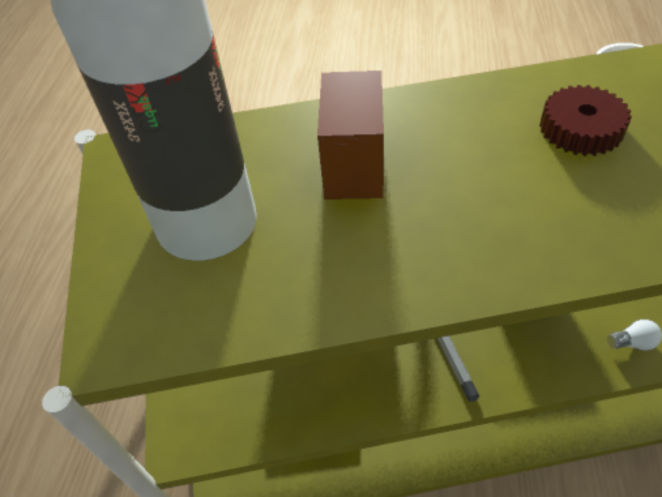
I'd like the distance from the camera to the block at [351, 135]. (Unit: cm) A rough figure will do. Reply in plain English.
32 centimetres, roughly.
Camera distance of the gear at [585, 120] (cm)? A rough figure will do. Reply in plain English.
It's 37 centimetres away.
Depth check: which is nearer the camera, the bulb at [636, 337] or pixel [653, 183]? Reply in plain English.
I'd say pixel [653, 183].
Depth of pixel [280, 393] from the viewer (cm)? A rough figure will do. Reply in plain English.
The depth is 43 centimetres.
